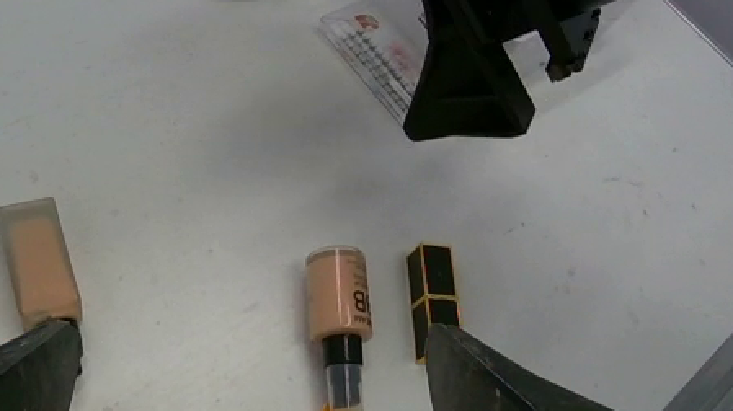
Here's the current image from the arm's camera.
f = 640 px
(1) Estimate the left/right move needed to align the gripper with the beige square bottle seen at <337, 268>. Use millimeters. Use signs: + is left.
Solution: -42
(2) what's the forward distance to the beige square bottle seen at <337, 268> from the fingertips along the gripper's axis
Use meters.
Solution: 0.154
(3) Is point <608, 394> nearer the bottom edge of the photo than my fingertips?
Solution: yes
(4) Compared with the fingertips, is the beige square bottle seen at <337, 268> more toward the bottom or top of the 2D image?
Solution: top
